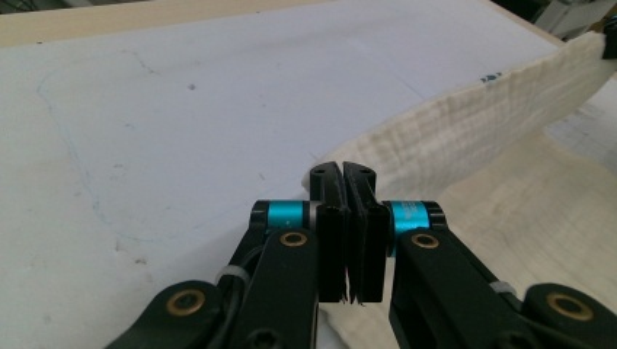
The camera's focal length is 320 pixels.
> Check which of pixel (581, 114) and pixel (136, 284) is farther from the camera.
pixel (581, 114)
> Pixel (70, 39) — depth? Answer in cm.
25.6 cm
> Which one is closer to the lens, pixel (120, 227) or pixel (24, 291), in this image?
pixel (24, 291)
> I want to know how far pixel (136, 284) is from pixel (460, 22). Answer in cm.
50.6 cm
